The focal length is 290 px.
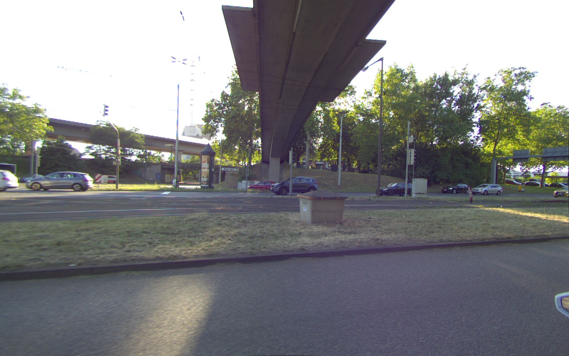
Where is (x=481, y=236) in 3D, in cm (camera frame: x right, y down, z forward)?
(465, 129, 698)

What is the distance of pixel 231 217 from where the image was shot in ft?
27.6

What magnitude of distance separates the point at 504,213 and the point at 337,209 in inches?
319

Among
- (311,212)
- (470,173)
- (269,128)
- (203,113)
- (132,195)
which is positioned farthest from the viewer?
(470,173)

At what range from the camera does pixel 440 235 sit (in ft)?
22.2

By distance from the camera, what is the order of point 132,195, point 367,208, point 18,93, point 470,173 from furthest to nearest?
1. point 18,93
2. point 470,173
3. point 132,195
4. point 367,208

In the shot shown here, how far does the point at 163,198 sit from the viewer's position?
13127mm

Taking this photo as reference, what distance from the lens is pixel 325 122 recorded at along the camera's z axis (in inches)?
1819

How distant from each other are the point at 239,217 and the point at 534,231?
8.01m

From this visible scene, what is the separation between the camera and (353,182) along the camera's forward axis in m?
44.2

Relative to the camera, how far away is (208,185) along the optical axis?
30.8m

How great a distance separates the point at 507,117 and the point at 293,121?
4538 centimetres

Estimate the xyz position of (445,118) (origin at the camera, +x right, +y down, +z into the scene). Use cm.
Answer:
(2799, -1037, 5144)

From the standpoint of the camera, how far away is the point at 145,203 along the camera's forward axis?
10990mm

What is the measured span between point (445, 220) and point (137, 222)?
353 inches

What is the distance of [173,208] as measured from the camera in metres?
10.1

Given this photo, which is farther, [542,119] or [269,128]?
[542,119]

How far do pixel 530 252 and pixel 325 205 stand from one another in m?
4.75

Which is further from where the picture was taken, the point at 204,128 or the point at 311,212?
the point at 204,128

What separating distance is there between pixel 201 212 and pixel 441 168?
54.2 m

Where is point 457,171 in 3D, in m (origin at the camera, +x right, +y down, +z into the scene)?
(31.01, -1.44, 52.89)

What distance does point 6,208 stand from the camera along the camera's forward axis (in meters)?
8.73

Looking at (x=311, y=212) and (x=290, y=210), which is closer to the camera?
(x=311, y=212)
